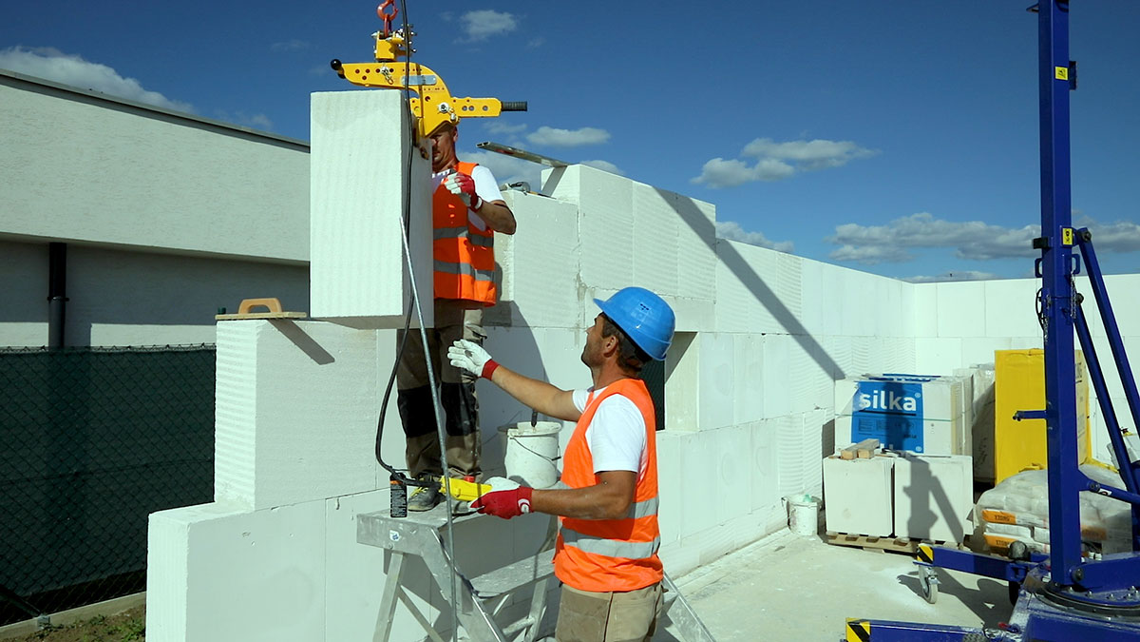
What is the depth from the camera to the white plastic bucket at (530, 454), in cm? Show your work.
Edge pixels: (538, 421), (538, 488)
True size parallel to the image plane ≈ 29.6 cm
Size in the image = 488 - 421 = 67 px
Focal length ≈ 760 px
Distance = focal length × true size / size in the image = 760 × 29.6 / 67 = 335.8 cm
